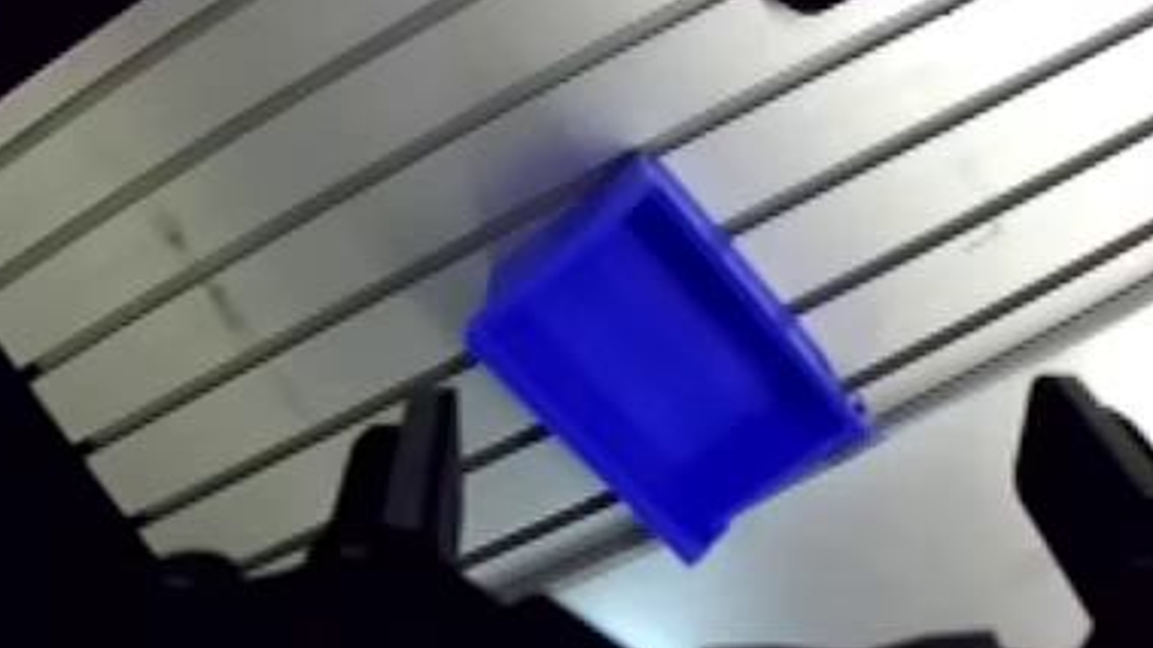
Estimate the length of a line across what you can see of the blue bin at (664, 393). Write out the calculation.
True size ≈ 10.8 cm
Edges: (569, 448), (761, 280)
Size in the image = √((761 − 569)² + (448 − 280)²) = 255 px
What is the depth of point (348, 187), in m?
0.536
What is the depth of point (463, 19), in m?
0.502
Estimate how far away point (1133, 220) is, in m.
0.520
